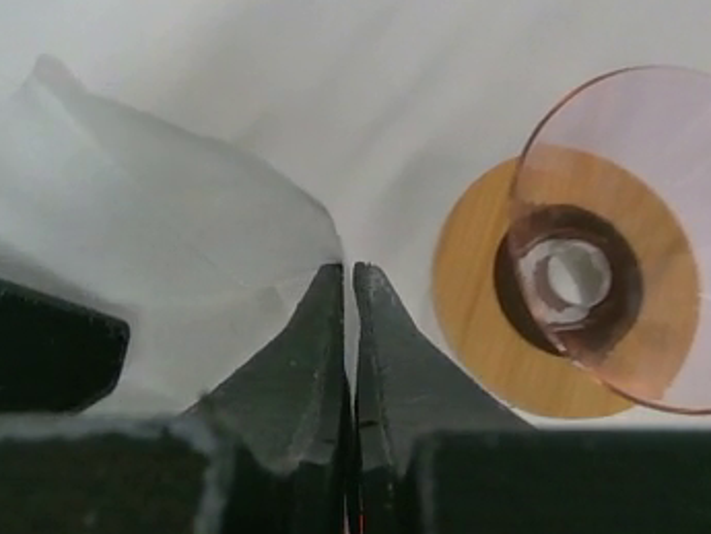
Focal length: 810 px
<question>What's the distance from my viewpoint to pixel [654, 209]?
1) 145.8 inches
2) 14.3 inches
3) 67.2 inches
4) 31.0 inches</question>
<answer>2) 14.3 inches</answer>
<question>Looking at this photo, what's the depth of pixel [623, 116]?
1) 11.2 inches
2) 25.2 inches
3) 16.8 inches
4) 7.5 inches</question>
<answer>1) 11.2 inches</answer>
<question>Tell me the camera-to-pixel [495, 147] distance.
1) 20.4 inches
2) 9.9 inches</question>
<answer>1) 20.4 inches</answer>
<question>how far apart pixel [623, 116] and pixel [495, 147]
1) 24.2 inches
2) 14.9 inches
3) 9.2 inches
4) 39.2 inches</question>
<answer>3) 9.2 inches</answer>
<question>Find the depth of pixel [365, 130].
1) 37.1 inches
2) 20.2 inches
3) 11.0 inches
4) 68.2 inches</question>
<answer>2) 20.2 inches</answer>
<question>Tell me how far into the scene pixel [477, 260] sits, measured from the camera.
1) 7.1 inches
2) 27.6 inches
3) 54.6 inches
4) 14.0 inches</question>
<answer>4) 14.0 inches</answer>
